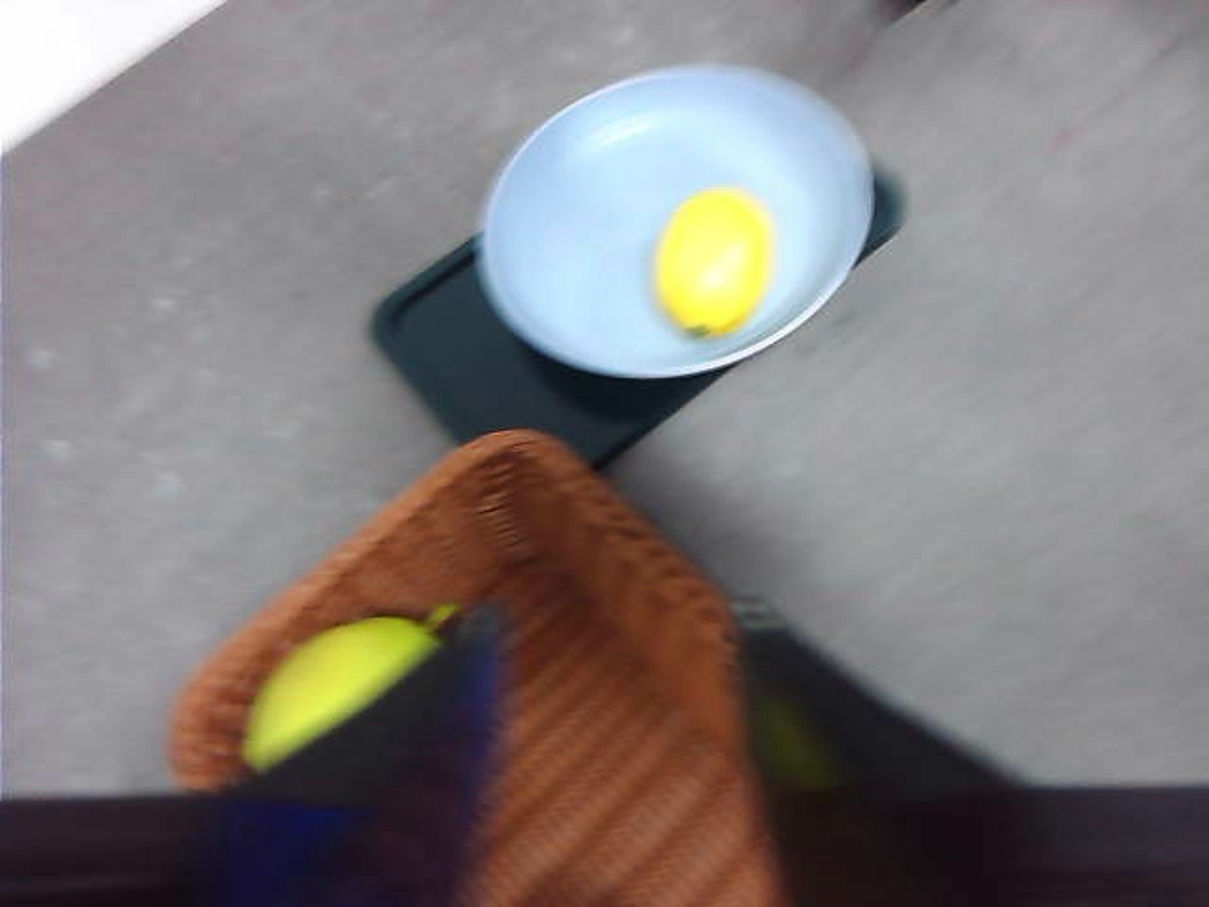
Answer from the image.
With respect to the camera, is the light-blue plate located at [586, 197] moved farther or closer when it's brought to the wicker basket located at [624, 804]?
closer

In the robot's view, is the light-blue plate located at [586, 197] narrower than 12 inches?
yep

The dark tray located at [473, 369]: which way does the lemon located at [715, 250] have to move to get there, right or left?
left

